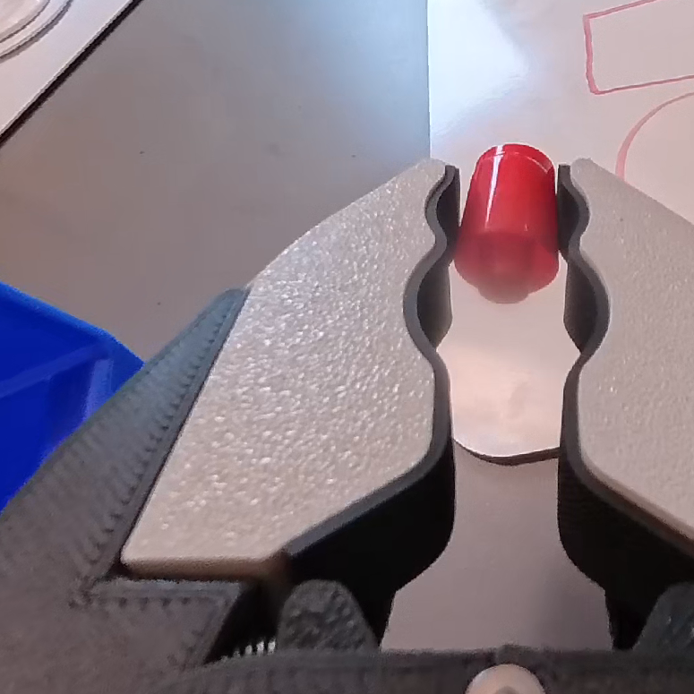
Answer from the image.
> Which has the lower depth value, the point at column 304, row 216 or the point at column 304, row 417? Tell me briefly.
Going with the point at column 304, row 417.
> Is the point at column 115, row 253 nearer the camera than the point at column 361, row 334, or is it the reverse? Answer in a sentence.
The point at column 361, row 334 is closer.
> what is distance between the point at column 361, row 334 and the point at column 456, row 60
Tell me briefly.
Roughly 21 centimeters in a straight line.
